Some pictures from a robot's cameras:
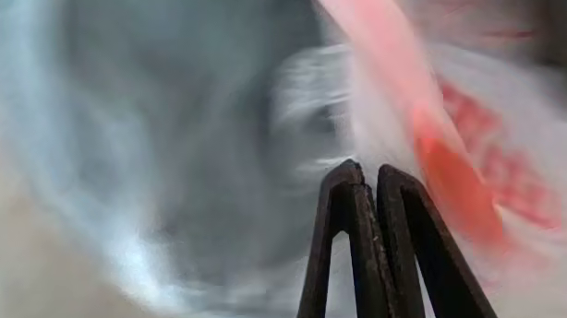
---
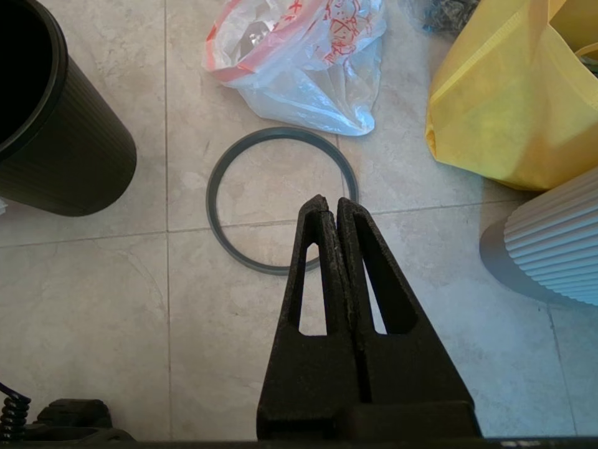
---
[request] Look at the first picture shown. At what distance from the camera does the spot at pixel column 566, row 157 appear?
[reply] 18 in
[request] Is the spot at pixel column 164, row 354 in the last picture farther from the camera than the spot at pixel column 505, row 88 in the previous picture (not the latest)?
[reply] yes
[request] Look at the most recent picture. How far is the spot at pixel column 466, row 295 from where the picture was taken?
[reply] 25 in
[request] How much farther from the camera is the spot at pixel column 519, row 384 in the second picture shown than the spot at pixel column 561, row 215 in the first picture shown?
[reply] 6 in
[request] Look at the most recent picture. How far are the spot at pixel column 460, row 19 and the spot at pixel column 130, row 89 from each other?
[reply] 24 in
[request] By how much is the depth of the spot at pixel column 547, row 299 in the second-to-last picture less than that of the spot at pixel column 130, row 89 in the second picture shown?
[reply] 9 in
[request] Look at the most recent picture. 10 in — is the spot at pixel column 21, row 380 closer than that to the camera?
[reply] no
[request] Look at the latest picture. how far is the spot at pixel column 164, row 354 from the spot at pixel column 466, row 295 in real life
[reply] 19 in
